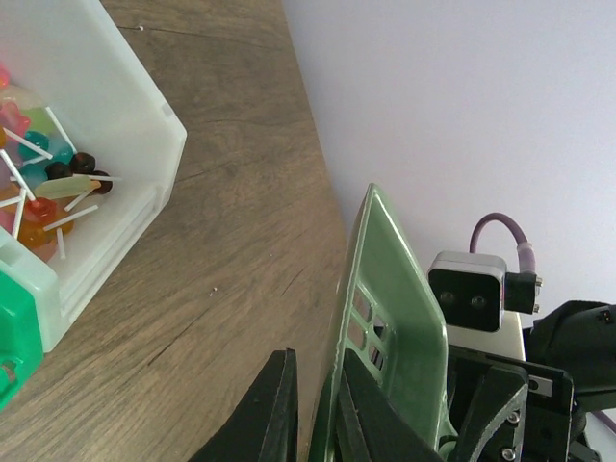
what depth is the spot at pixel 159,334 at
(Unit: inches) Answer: 11 in
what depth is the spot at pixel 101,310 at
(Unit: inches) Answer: 9 in
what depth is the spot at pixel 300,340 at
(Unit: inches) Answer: 18 in
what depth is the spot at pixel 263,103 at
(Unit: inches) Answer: 18 in
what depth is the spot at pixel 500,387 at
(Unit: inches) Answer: 7 in
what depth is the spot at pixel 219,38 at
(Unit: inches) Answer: 16 in
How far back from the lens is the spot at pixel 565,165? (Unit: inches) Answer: 21 in
